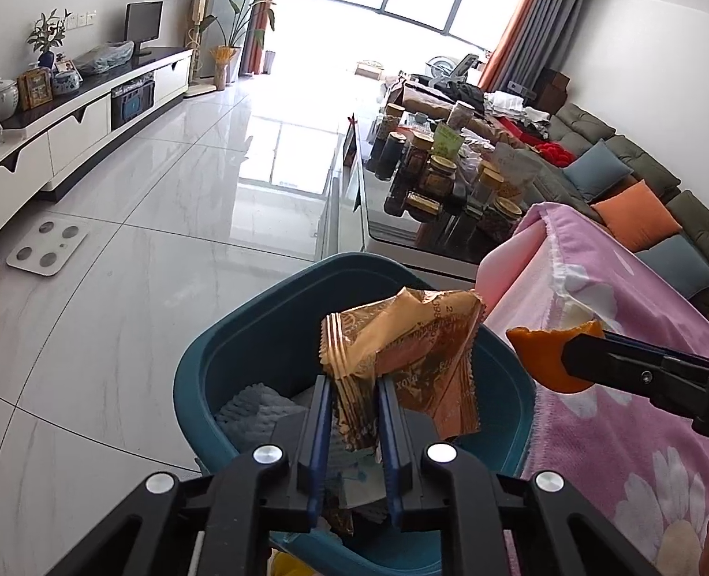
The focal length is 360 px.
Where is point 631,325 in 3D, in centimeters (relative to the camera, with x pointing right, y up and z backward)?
(22.9, -2.9, -22.6)

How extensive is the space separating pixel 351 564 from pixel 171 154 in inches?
76.29

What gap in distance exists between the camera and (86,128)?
3.771ft

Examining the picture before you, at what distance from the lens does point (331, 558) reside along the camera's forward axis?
0.11 m

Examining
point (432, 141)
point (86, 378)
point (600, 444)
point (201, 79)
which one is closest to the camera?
point (600, 444)

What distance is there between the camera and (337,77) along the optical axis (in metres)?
3.79

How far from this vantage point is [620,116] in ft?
6.66

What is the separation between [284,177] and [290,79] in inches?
88.49

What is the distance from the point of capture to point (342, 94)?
3.27 meters

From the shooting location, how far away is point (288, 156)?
74.67 inches

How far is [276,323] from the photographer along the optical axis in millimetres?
227

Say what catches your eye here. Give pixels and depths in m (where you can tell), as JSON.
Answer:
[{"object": "TV cabinet", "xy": [58, 143]}, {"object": "scale", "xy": [47, 246], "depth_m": 0.921}, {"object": "crumpled gold-orange snack wrapper", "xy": [405, 351], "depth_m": 0.127}, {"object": "peel", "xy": [544, 354], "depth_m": 0.133}, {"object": "teal bin", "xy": [209, 362], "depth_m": 0.178}]

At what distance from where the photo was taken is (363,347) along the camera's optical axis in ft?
0.40

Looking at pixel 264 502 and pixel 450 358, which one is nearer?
pixel 264 502

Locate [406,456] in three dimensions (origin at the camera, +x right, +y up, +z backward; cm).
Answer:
(1.2, -3.9, -7.5)

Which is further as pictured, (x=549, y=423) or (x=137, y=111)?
(x=137, y=111)

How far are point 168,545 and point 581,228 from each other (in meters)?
0.41

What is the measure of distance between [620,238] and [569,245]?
175.2cm
